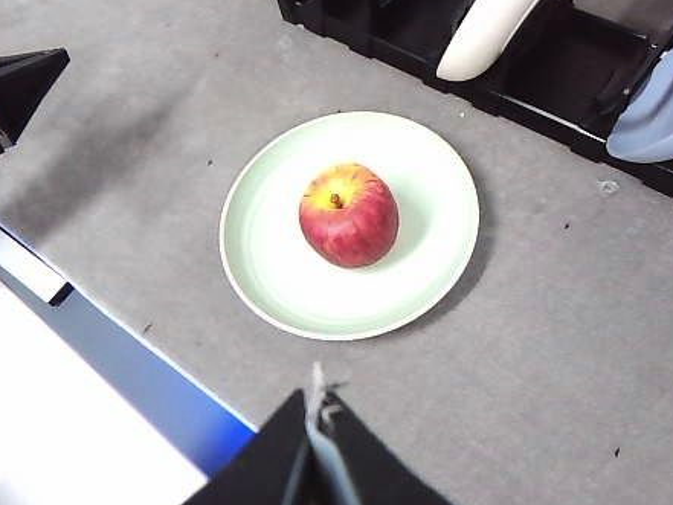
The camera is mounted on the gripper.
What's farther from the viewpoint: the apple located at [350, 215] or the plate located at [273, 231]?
plate
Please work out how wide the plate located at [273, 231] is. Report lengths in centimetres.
20.0
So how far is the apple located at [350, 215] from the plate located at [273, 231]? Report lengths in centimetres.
9.9
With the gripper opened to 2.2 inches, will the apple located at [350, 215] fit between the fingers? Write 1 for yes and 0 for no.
0
